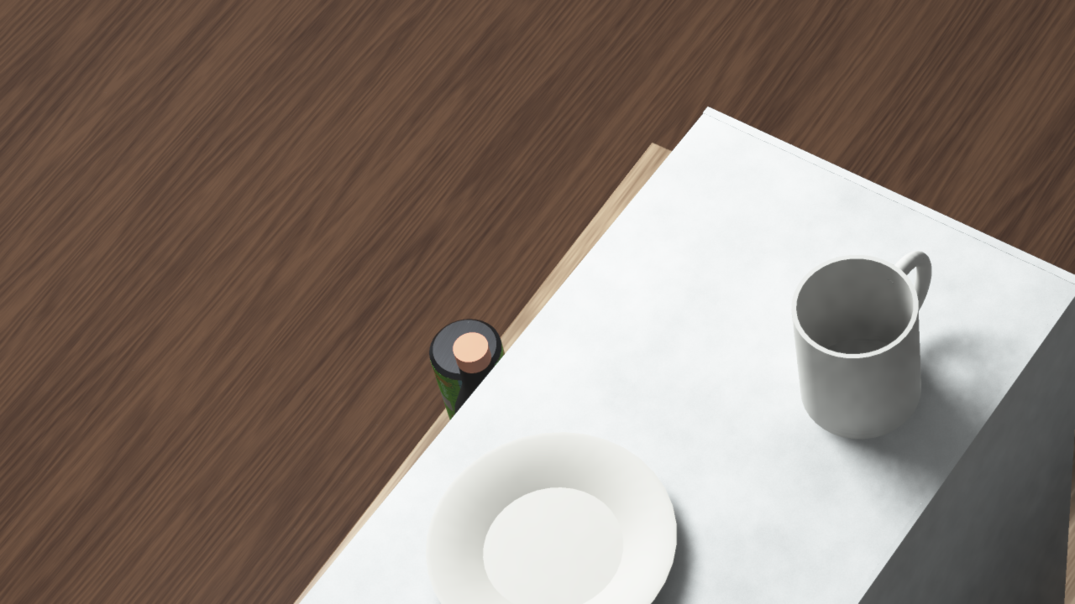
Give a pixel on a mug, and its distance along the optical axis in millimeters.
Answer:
(859,324), 1588 millimeters

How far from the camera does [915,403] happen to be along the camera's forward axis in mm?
1565

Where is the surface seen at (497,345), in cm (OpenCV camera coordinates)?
(-3.6, 3.9, 218.7)

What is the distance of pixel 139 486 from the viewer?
10.276 feet

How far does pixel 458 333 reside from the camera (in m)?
2.200

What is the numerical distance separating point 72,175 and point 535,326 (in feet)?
6.322

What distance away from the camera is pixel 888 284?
1539mm

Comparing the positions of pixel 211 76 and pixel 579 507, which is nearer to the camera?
pixel 579 507

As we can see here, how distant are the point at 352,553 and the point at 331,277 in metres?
1.730

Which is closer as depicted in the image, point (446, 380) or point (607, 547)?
point (607, 547)

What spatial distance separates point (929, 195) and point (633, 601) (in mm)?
1798

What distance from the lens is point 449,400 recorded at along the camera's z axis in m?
2.217

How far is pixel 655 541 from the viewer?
60.14 inches

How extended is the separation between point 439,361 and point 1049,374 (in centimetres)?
69.9

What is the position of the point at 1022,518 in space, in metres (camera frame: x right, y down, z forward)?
(0.345, 0.154, 1.738)

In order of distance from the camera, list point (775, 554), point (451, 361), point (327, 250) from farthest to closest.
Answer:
1. point (327, 250)
2. point (451, 361)
3. point (775, 554)

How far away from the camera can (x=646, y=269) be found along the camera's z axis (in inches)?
65.53

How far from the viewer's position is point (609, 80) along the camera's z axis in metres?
3.407
